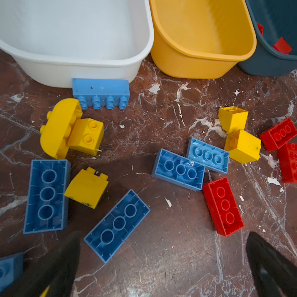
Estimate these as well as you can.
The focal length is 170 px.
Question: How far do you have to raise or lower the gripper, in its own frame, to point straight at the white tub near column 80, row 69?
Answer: Up 78 millimetres

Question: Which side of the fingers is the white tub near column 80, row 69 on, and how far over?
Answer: Left 85 millimetres

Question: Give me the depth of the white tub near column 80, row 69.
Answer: Around 176 millimetres

